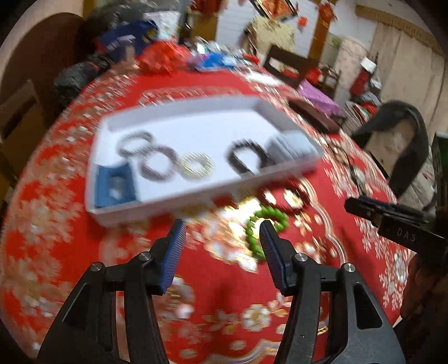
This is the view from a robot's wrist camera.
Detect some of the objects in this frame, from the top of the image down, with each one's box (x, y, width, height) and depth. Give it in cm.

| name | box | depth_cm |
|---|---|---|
| red plastic bag | [140, 41, 51, 33] | 50.0 |
| wooden chair | [263, 45, 55, 44] | 60.9 |
| red plastic bag | [243, 54, 17, 12] | 125.3 |
| wooden chair | [317, 66, 24, 34] | 239.5 |
| red plastic bag | [305, 68, 17, 17] | 245.4 |
| red plastic bag | [282, 69, 17, 10] | 225.0 |
| white tray | [85, 96, 238, 131] | 30.4 |
| light blue folded cloth | [266, 130, 52, 34] | 22.1 |
| gray bead bracelet | [118, 131, 36, 27] | 26.3 |
| black bead bracelet | [228, 140, 43, 34] | 23.8 |
| dark red bead bracelet | [256, 179, 54, 36] | 22.7 |
| green bead bracelet | [245, 206, 44, 54] | 19.2 |

